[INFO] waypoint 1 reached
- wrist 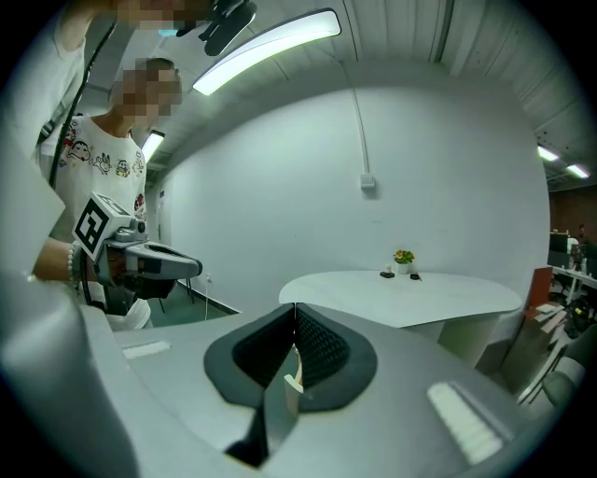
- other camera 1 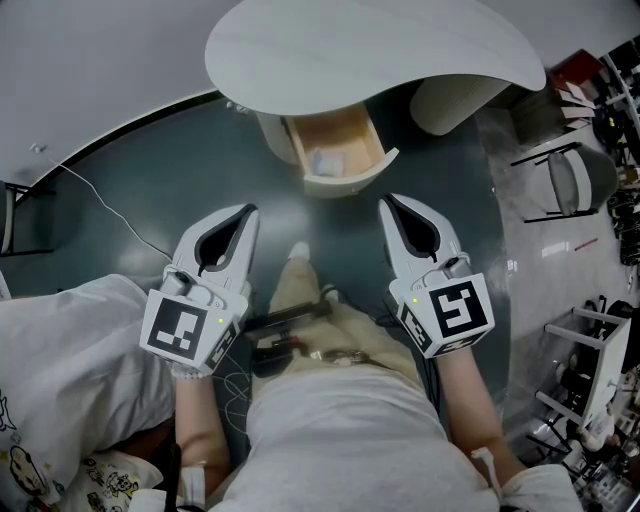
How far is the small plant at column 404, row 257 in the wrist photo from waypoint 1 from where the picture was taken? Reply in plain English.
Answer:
The small plant at column 404, row 257 in the wrist photo from waypoint 1 sits 698 mm from the camera.
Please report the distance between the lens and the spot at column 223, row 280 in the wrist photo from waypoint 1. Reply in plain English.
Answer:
In camera coordinates, the spot at column 223, row 280 in the wrist photo from waypoint 1 has a depth of 1455 mm.
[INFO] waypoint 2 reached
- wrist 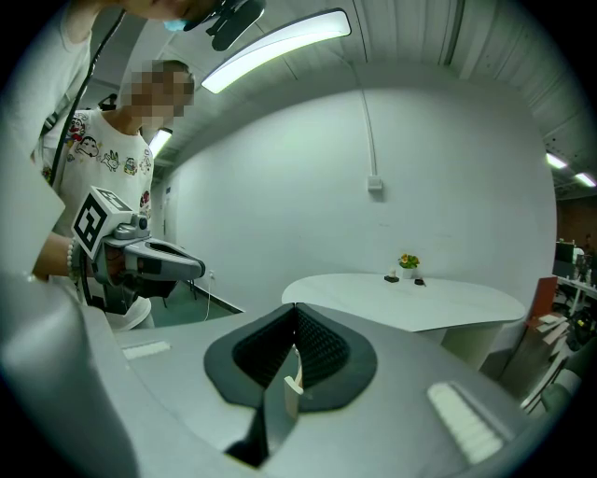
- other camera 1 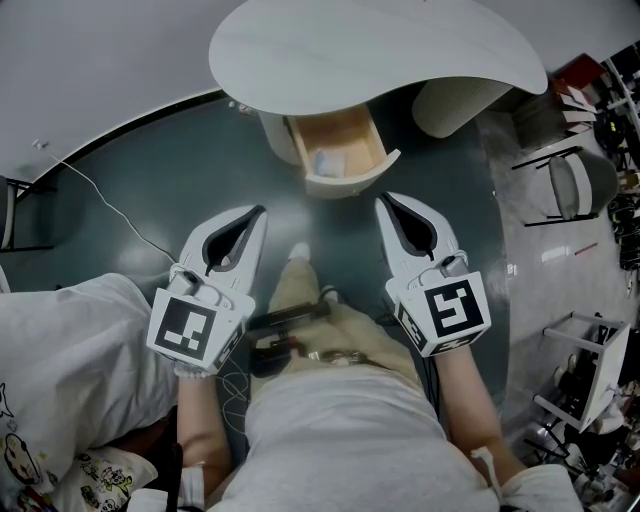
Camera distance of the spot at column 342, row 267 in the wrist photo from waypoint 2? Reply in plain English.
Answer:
The camera is separated from the spot at column 342, row 267 in the wrist photo from waypoint 2 by 915 mm.
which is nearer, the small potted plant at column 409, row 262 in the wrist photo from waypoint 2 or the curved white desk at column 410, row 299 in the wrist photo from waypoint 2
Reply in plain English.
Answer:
In the comparison between the small potted plant at column 409, row 262 in the wrist photo from waypoint 2 and the curved white desk at column 410, row 299 in the wrist photo from waypoint 2, the closer to the camera is the curved white desk.
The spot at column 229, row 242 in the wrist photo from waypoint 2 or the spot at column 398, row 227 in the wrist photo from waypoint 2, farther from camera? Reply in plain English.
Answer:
Given the spot at column 229, row 242 in the wrist photo from waypoint 2 and the spot at column 398, row 227 in the wrist photo from waypoint 2, the farther one from the lens is the spot at column 229, row 242 in the wrist photo from waypoint 2.
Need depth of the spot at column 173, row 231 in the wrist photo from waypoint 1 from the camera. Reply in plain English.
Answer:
The camera sees the spot at column 173, row 231 in the wrist photo from waypoint 1 at a depth of 2009 mm.
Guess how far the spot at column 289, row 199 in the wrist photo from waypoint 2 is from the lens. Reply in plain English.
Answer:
The spot at column 289, row 199 in the wrist photo from waypoint 2 has a depth from the camera of 1072 mm.
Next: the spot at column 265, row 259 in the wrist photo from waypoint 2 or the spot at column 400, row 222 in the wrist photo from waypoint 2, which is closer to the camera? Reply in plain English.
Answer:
Between the spot at column 265, row 259 in the wrist photo from waypoint 2 and the spot at column 400, row 222 in the wrist photo from waypoint 2, the one closer to the camera is the spot at column 400, row 222 in the wrist photo from waypoint 2.
